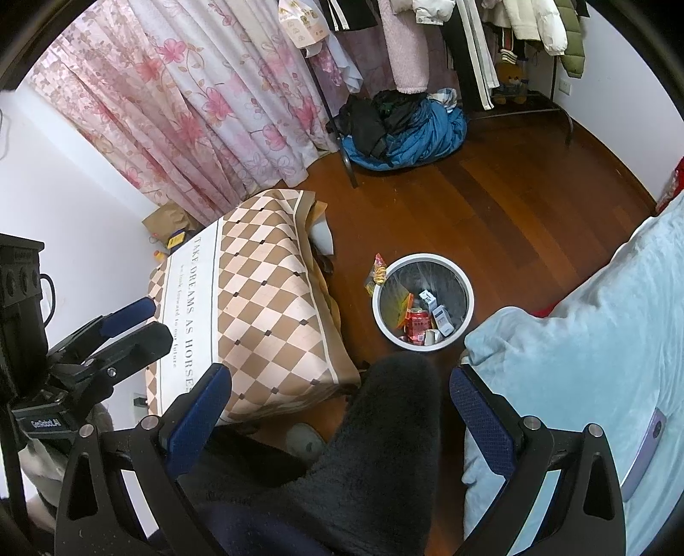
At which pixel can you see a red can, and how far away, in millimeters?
(417, 320), 730 millimeters

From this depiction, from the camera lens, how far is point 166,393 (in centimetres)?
56.3

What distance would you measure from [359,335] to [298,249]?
41.5cm

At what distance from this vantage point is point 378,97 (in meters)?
0.993

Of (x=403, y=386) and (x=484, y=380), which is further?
(x=403, y=386)

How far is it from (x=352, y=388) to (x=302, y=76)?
1284 mm

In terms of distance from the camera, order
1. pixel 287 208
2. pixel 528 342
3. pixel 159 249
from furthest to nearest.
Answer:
pixel 159 249 > pixel 287 208 > pixel 528 342

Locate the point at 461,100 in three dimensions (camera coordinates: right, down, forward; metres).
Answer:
(0.581, -0.911, 0.923)

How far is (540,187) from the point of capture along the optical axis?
88.4 cm

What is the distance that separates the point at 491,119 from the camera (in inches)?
44.40

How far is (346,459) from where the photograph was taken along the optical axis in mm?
341

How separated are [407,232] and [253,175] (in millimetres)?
913

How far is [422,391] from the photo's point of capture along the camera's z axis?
377mm

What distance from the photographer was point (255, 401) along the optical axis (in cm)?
47.9

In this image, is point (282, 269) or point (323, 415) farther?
point (323, 415)

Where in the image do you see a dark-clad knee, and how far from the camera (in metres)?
(385, 428), 0.350 metres

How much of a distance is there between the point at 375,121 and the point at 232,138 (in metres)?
0.693

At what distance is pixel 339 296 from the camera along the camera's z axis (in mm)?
1012

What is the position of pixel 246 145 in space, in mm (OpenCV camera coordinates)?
(-475, -744, 1143)
